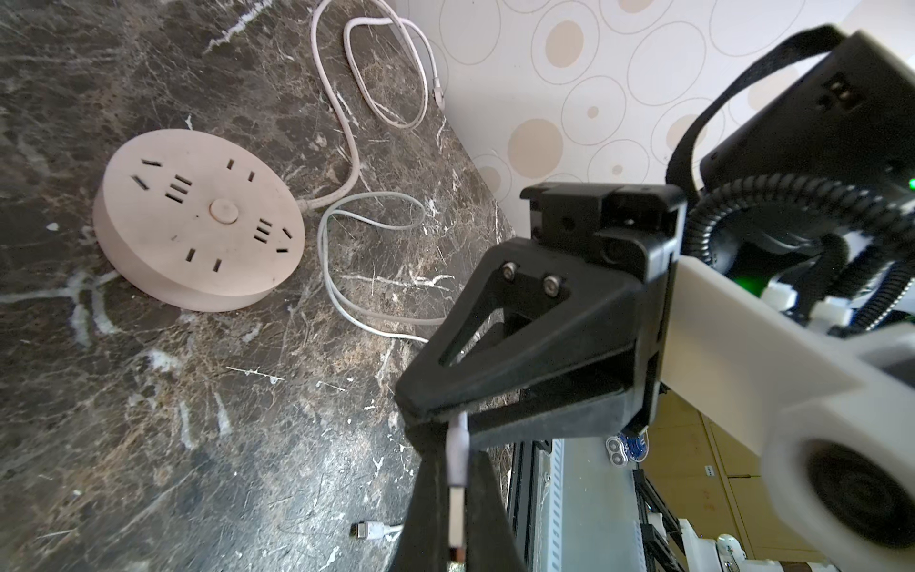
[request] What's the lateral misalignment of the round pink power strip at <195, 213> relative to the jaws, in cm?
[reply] 14.5 cm left.
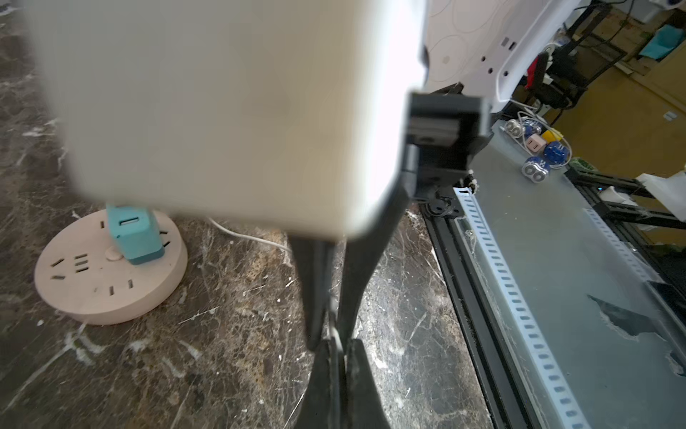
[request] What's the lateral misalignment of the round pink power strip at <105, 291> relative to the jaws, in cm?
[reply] 19.4 cm left.
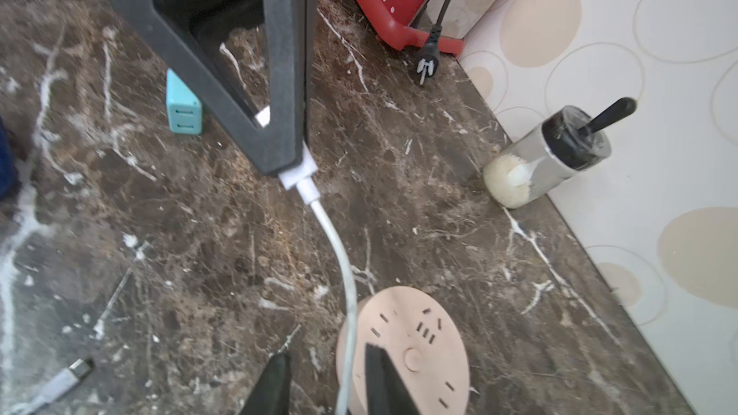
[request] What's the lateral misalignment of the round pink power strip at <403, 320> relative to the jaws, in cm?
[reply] 5.7 cm right.
